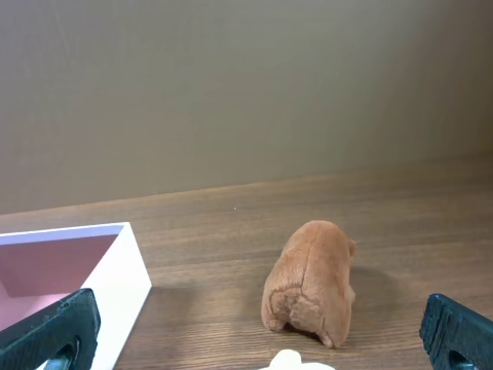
For my lab report, what is the width of the tan plush toy? Use centimeters.

7.2 centimeters

